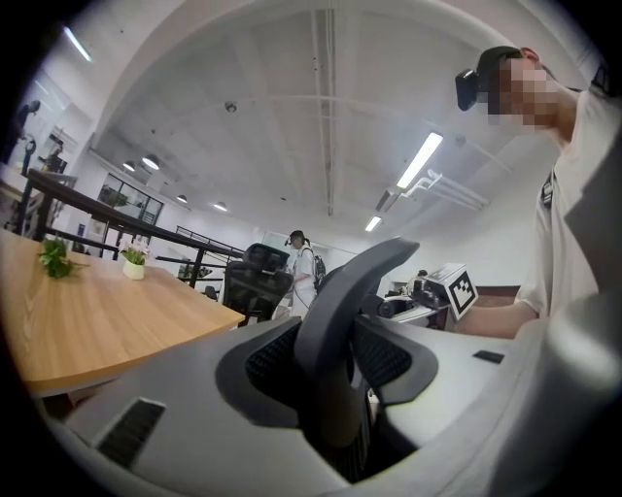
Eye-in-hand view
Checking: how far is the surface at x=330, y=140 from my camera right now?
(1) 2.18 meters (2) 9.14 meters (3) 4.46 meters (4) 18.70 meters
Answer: 1
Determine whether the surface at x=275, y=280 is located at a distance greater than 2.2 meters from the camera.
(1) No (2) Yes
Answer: 1
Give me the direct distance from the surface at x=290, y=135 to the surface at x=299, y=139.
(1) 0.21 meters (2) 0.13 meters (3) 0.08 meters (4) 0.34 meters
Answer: 1
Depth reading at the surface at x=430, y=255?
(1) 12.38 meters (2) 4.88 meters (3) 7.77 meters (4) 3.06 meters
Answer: 4
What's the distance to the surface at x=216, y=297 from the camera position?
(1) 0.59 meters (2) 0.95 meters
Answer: 2
